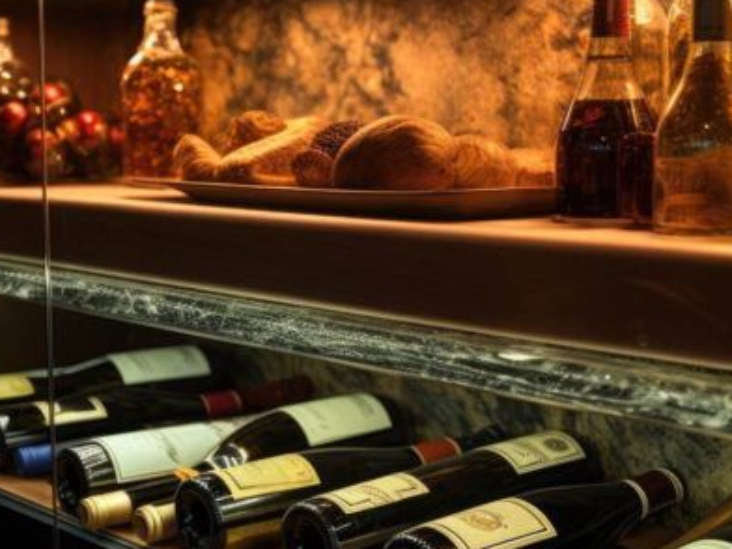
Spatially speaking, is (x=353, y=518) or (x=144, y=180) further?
(x=144, y=180)

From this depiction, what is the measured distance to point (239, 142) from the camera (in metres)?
1.24

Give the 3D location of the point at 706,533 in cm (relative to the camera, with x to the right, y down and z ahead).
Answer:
(26, 20, 101)

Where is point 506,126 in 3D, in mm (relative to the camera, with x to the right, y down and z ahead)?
(130, -137, 1189)

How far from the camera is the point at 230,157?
115 cm

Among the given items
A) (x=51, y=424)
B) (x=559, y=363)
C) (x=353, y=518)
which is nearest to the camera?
(x=559, y=363)

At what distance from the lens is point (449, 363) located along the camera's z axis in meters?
0.88

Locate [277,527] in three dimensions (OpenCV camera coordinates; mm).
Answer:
(-79, 223, 1150)

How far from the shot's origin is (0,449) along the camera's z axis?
1401mm

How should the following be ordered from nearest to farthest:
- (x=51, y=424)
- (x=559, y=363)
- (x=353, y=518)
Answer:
(x=559, y=363)
(x=353, y=518)
(x=51, y=424)

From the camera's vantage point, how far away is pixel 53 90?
4.21 ft

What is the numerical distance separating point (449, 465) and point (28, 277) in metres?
0.46

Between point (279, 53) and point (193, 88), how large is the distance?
0.12m

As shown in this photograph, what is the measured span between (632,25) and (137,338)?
603mm

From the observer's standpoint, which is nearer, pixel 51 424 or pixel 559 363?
pixel 559 363

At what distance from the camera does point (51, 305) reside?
126 cm

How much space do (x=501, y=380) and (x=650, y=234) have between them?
0.44 ft

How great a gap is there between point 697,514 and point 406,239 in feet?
1.37

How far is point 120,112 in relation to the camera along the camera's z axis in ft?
4.40

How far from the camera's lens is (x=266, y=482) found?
3.77 ft

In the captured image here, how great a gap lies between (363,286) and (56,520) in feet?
1.61

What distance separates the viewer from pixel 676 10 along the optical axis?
0.95 m

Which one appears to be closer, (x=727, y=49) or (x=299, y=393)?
(x=727, y=49)
